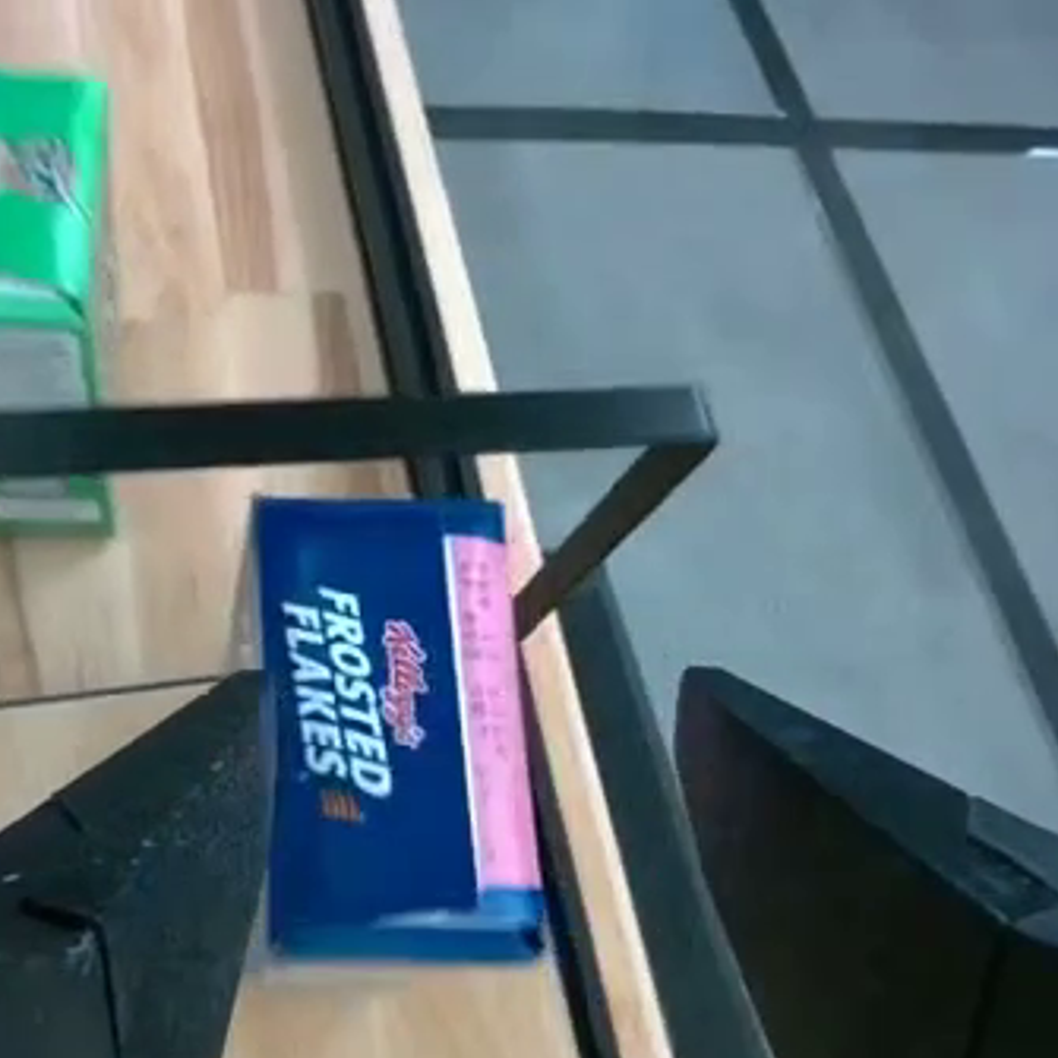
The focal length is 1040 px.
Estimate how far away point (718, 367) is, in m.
1.574
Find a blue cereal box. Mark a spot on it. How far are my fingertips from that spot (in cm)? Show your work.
Where the fingertips would meet: at (499, 728), depth ≈ 10.9 cm
Blue cereal box: at (383, 731), depth ≈ 15.0 cm
Forward = object depth - fingertip depth = 15.0 - 10.9 = 4.1 cm
Right of the fingertips ≈ -1.3 cm
Down from the fingertips ≈ 0.7 cm
Distance = √(forward² + right² + down²) = √(4.1² + (-1.3)² + 0.7²) = 4.4 cm
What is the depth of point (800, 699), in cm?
136.7
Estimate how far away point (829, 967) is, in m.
0.078
